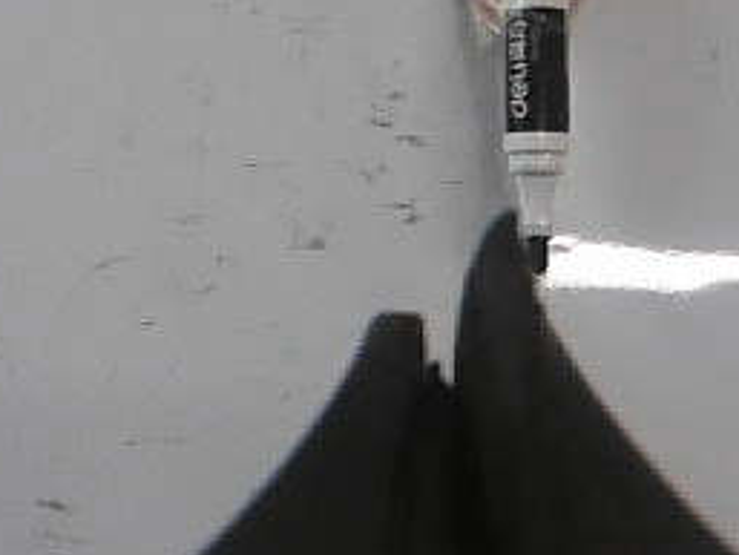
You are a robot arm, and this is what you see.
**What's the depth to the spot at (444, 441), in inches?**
4.5 inches

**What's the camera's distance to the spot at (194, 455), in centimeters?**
33.0 centimeters

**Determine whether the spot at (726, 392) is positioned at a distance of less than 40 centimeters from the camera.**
Yes

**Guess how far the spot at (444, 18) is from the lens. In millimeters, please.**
332 millimeters

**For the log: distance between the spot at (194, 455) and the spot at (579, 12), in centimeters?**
13.6 centimeters

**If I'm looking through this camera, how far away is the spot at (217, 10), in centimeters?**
33.5 centimeters

